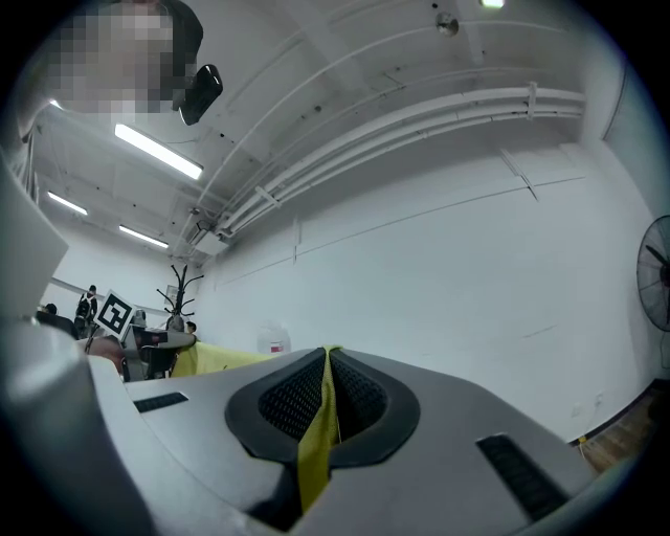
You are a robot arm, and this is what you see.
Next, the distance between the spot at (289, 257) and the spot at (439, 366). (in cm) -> 182.7 cm
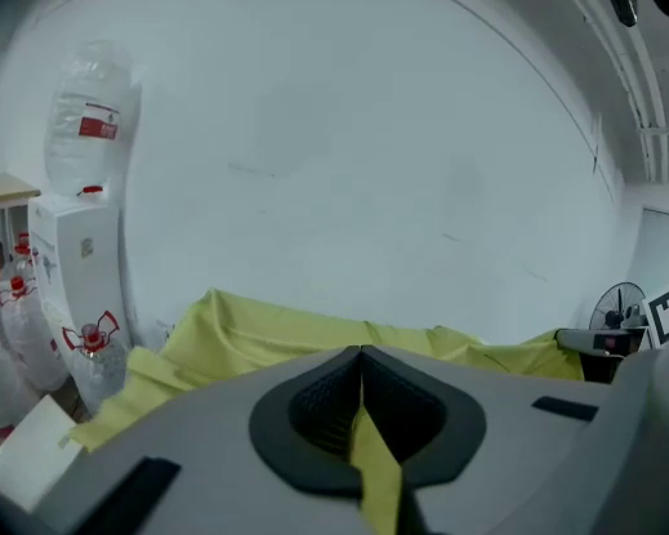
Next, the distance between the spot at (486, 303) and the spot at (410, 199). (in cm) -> 67.6 cm
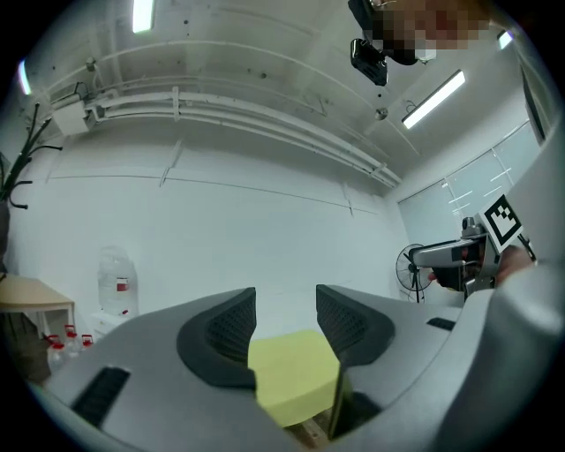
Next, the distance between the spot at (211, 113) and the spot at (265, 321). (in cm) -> 205.0 cm
